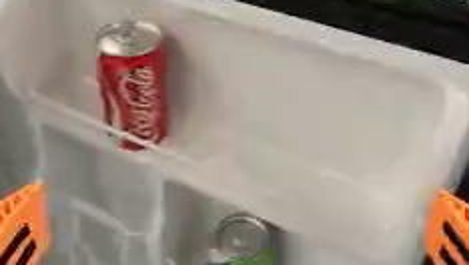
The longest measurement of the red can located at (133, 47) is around 9.6 cm.
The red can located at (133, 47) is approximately 5.2 cm in width.
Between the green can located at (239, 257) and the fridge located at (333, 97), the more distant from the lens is the green can.
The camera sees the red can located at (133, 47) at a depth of 37.6 cm.
